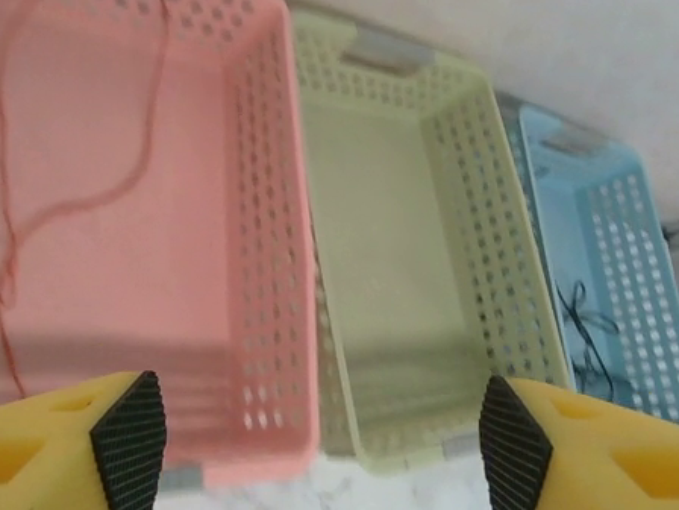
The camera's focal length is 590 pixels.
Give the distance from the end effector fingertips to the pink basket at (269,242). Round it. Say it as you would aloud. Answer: Twenty-seven centimetres.
